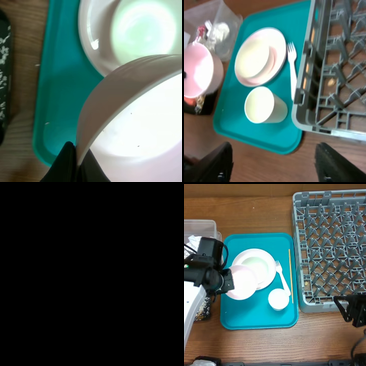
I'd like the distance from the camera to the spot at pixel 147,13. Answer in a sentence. The spot at pixel 147,13 is at a depth of 23.1 cm.
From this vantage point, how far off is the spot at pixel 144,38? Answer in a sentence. The distance between the camera and the spot at pixel 144,38 comes out to 24.1 cm.
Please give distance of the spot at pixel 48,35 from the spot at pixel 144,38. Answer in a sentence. The straight-line distance between the spot at pixel 48,35 and the spot at pixel 144,38 is 13.5 cm.
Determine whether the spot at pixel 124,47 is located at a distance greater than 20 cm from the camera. yes
